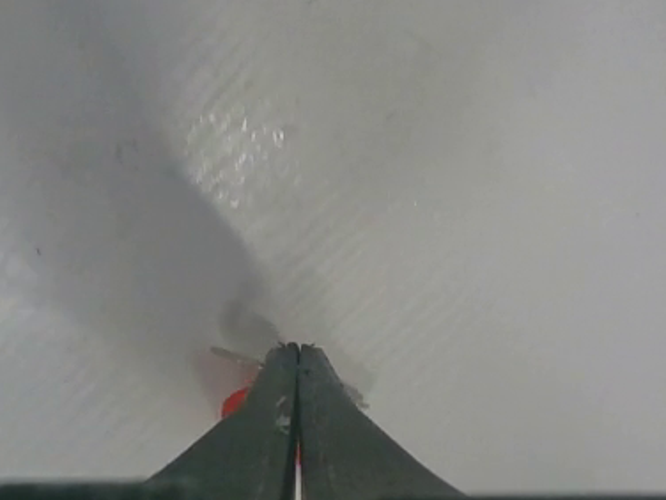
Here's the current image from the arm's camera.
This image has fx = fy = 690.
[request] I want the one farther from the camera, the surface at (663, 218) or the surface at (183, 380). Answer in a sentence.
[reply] Between the surface at (663, 218) and the surface at (183, 380), the one lying at greater depth is the surface at (663, 218).
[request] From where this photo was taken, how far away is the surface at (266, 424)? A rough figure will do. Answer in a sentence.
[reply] The depth at the surface at (266, 424) is 10 cm.
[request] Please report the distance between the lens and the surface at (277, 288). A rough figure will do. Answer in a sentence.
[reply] In camera coordinates, the surface at (277, 288) has a depth of 18 cm.
